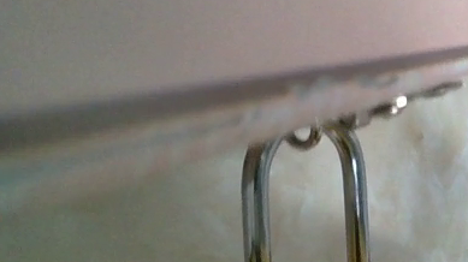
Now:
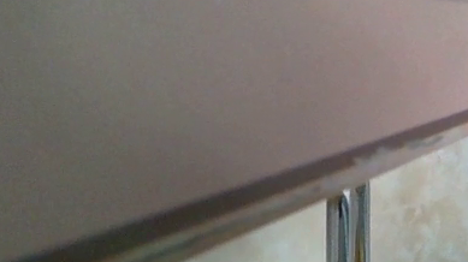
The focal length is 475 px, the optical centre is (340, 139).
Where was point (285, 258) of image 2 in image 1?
out of view
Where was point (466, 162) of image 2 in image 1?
[405, 213]
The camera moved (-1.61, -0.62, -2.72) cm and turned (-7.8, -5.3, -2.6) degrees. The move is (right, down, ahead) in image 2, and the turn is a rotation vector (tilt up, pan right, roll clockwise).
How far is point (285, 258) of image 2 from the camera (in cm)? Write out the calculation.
In image 1: out of view, so can't triangulate
Depth: about 15.4 cm
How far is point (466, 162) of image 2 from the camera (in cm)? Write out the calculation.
In image 1: (405, 213)
Lens distortion: small
With the camera's turn undone = (405, 213) rotated by (7.8, 5.3, 2.6) degrees = (447, 152)
Parallax in x = 447 - 466 = -19 px
Pixels from centre = 447 - 340 = 107 px
Depth = (focal length * move right - pixels from centre * move ahead) / parallax = (475 * (-1.61) - 107 * (-2.72)) / (-19) = (-764.75 - (-291.04)) / (-19) = -473.71 / (-19) = 24.9 cm
